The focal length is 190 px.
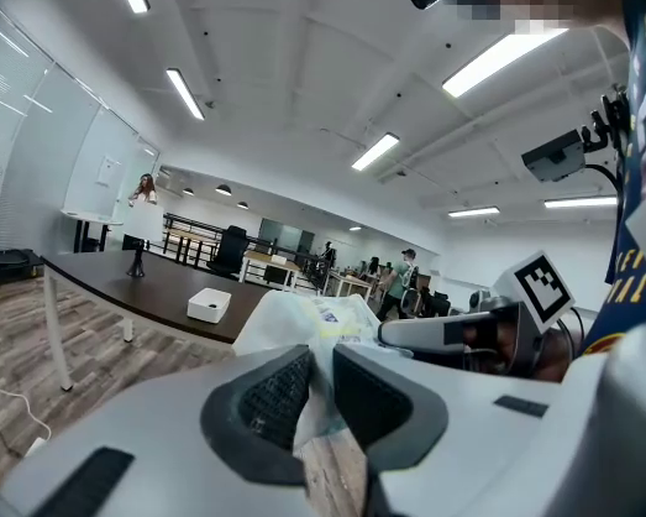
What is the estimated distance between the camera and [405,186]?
4381 millimetres

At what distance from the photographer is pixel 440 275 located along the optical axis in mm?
5164

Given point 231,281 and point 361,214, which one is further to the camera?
point 361,214

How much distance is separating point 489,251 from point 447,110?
3688mm

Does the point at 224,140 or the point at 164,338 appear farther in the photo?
the point at 224,140

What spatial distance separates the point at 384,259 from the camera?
5865 millimetres

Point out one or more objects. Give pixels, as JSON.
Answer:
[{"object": "wrapper", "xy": [310, 328]}]

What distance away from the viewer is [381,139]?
2.151 meters

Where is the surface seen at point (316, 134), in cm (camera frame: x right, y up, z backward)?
(-12.3, 264.8, -352.2)

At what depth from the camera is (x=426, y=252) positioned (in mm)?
5567

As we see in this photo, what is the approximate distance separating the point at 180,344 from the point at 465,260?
6.124m

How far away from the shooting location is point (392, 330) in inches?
6.37

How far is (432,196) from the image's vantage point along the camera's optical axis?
14.140 ft

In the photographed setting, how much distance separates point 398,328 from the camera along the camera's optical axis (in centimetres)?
16.0

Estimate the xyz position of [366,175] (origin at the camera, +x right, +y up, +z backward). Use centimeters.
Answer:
(110.5, 212.5, -443.9)

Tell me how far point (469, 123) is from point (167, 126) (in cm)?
549.6

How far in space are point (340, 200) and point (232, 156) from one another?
2.686m

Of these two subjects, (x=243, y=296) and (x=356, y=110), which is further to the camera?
(x=356, y=110)
